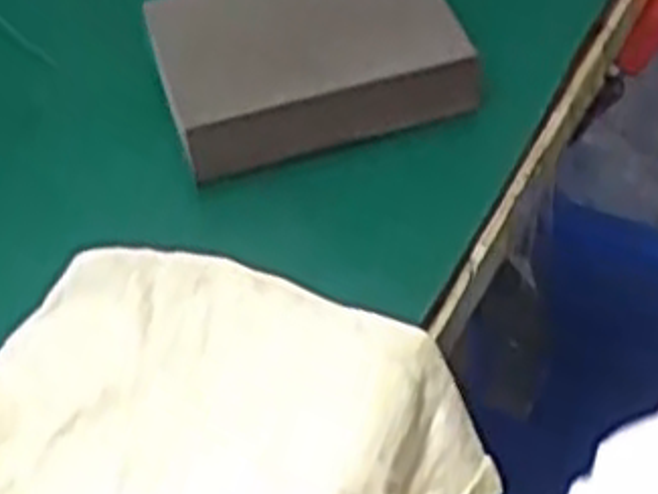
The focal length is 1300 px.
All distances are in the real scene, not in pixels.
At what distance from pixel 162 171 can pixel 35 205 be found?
0.042 metres

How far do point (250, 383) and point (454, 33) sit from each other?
13.4cm

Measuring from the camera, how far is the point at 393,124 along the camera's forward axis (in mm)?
411

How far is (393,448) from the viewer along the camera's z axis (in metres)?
0.346

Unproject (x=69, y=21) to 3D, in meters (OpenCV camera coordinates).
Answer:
(-0.089, -0.078, 0.460)

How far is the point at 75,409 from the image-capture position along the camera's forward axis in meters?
0.346

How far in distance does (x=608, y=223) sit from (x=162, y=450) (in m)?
0.395

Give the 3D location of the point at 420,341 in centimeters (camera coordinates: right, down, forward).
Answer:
(2.5, 2.6, 36.1)

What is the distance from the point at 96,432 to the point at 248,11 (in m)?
0.142

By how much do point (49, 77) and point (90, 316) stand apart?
119 mm

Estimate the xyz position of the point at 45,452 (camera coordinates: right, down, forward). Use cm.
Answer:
(-7.1, 5.2, 34.0)

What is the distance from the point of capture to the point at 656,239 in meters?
0.675

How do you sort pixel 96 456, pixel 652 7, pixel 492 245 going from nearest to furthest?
pixel 96 456, pixel 492 245, pixel 652 7

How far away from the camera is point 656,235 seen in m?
0.676

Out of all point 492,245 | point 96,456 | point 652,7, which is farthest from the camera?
point 652,7

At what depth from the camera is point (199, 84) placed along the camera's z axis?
399 millimetres

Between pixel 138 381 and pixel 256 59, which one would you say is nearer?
pixel 138 381

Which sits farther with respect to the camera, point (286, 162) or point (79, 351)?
point (286, 162)

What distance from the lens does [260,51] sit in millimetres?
400

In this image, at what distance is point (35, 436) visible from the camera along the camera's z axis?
34.3cm

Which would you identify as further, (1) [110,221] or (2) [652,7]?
(2) [652,7]

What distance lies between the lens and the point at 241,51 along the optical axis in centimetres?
40.1

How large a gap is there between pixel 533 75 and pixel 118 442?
0.178 m
